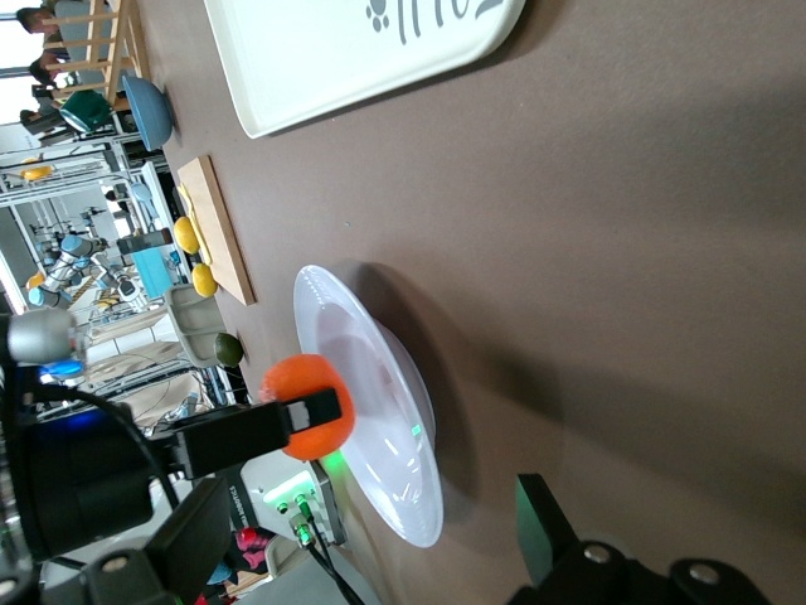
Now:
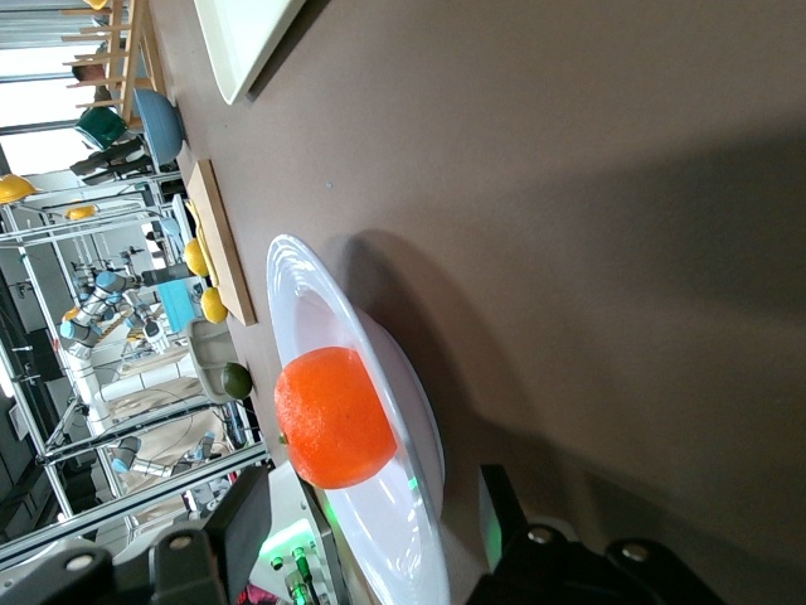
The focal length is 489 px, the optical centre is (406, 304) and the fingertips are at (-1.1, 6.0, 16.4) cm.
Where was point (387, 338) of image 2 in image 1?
[394, 339]
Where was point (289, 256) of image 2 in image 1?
[319, 281]
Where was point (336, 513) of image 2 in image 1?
[344, 454]
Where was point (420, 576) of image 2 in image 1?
[420, 502]
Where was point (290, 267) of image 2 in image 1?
[318, 288]
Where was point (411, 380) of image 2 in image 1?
[412, 368]
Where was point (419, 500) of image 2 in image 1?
[419, 446]
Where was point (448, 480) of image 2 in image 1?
[439, 438]
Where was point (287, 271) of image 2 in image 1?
[315, 290]
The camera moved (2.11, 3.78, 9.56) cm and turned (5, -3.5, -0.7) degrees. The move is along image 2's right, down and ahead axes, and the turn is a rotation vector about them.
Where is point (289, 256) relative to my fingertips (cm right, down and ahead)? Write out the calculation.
Same point in image 1: (319, 281)
Lens distortion: small
Corrected for the turn = (319, 281) rotated by (-5, 3.5, 0.7) degrees = (350, 323)
Disparity in y = 323 - 256 = 67 px
Pixels from centre = 323 - 304 = 19 px
Depth = (focal length * move down - pixels from centre * move ahead) / disparity = (489 * 3.78 - 19 * 9.56) / 67 = (1848.42 - 181.64) / 67 = 1666.78 / 67 = 24.9 cm
Right of the camera = (x - centre x) * depth / focal length = (289 - 406) * 24.9 / 489 = -6.0 cm
Down from the camera = (y - centre y) * depth / focal length = (256 - 304) * 24.9 / 489 = -2.4 cm
From the fingertips = (right, down, depth) - fingertips = (-6.0, -2.4, 24.9) - (-1.1, 6.0, 16.4) = (-4.9, -8.4, 8.5) cm
Between the fingers? no
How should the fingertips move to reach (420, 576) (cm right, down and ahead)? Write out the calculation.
Same point in image 1: (420, 502)
Lens distortion: small
Corrected for the turn = (420, 502) rotated by (-5, 3.5, 0.7) degrees = (448, 555)
Disparity in x = 448 - 420 = 28 px
Pixels from centre = 448 - 406 = 42 px
Depth = (focal length * move right - pixels from centre * move ahead) / disparity = (489 * 2.11 - 42 * 9.56) / 28 = (1031.79 - 401.52) / 28 = 630.27 / 28 = 22.5 cm
Right of the camera = (x - centre x) * depth / focal length = (420 - 406) * 22.5 / 489 = 0.6 cm
Down from the camera = (y - centre y) * depth / focal length = (576 - 304) * 22.5 / 489 = 12.5 cm
From the fingertips = (right, down, depth) - fingertips = (0.6, 12.5, 22.5) - (-1.1, 6.0, 16.4) = (1.7, 6.5, 6.1) cm
Between the fingers? no
